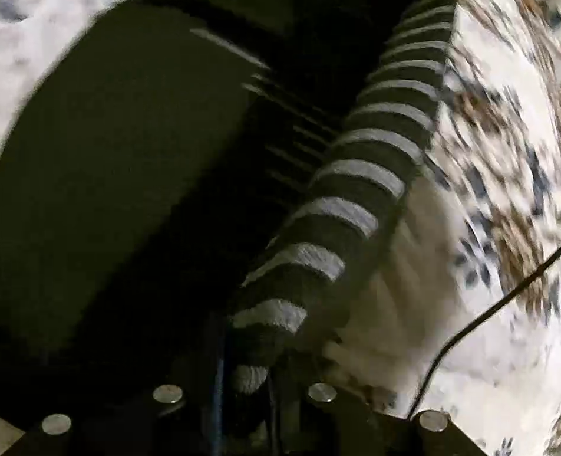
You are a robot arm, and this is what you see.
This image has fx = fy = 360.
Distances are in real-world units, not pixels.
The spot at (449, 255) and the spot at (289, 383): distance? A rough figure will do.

Approx. 28 centimetres

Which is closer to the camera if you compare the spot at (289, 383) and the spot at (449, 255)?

The spot at (289, 383)

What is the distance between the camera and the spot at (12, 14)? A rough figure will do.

Approx. 20 centimetres

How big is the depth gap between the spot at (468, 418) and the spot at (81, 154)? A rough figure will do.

Approx. 9 centimetres

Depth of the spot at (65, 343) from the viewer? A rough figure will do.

Approx. 18 centimetres

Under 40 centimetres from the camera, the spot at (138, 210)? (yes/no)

Yes

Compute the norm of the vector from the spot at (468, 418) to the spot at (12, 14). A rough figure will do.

Approx. 57 centimetres

